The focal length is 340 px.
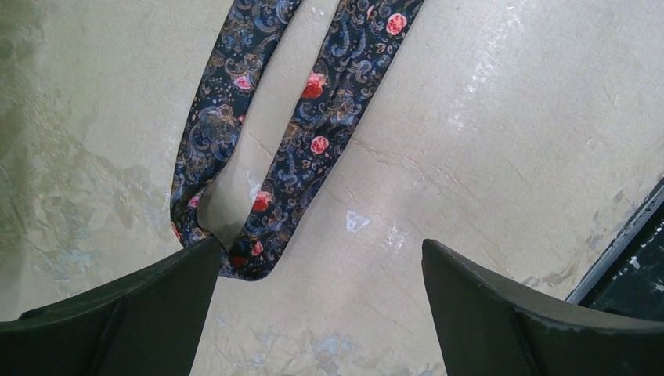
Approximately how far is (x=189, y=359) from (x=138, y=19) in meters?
0.194

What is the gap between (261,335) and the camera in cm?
27.0

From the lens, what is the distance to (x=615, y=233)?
0.247 meters

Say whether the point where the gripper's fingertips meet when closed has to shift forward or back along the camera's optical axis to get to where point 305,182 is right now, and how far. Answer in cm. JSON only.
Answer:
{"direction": "forward", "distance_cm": 7.8}

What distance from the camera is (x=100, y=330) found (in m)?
0.073

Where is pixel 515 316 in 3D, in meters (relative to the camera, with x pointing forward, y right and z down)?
(0.072, 0.038, 0.027)

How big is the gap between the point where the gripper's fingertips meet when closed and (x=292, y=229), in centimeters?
8.7

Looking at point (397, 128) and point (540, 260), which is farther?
point (540, 260)

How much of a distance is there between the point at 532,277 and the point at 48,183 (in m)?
0.357

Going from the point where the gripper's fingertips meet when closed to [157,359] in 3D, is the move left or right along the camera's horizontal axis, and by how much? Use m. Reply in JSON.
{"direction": "left", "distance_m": 0.044}

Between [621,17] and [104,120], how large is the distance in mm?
331

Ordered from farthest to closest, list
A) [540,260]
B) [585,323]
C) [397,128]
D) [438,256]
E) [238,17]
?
[540,260] > [397,128] > [238,17] > [438,256] > [585,323]

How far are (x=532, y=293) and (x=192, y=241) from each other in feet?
0.687

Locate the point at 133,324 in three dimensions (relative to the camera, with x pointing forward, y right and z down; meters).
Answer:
(0.084, -0.051, 0.034)

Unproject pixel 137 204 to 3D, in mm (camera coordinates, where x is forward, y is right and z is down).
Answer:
(236, -140, 11)

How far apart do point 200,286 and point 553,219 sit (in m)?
0.240

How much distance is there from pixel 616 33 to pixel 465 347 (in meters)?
0.224

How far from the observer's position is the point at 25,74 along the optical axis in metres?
0.210

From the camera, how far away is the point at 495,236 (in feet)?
0.808

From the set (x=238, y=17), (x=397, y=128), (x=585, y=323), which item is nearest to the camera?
(x=585, y=323)

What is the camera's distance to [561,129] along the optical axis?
0.224 meters

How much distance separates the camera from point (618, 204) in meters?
0.240

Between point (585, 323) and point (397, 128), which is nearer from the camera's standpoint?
point (585, 323)

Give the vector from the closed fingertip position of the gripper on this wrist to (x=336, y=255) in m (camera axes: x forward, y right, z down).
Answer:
(0.101, 0.007, 0.024)

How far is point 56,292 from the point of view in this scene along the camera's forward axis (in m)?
0.257

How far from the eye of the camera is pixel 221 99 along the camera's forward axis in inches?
8.32
